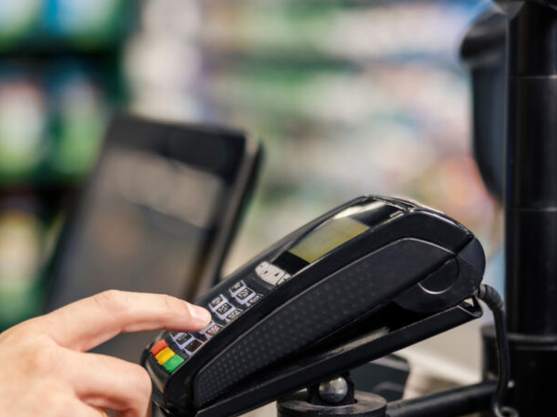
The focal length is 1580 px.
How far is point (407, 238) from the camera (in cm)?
79.3
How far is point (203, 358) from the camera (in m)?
0.800
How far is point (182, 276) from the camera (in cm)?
110.8
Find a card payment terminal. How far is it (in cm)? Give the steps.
Pixel: (319, 309)
Edge pixels: (154, 393), (471, 232)
Size in pixels = √((471 - 154)² + (393 - 232)²) = 356 px
Physical size ≈ 18.0 cm
Distance from the camera = focal length · physical size / size in pixels = 1580 · 18.0 / 356 = 79.9 cm
